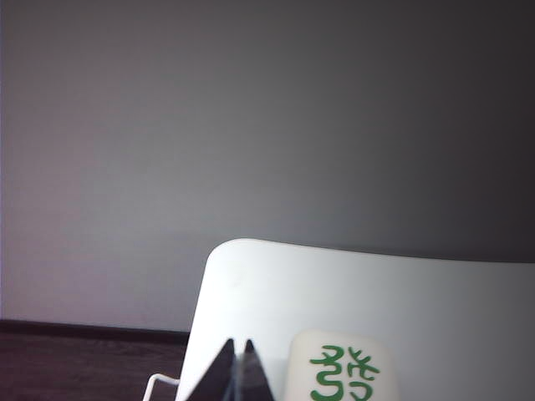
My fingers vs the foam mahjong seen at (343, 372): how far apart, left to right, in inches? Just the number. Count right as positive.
2.3
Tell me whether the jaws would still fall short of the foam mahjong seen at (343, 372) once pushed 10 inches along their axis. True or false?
false
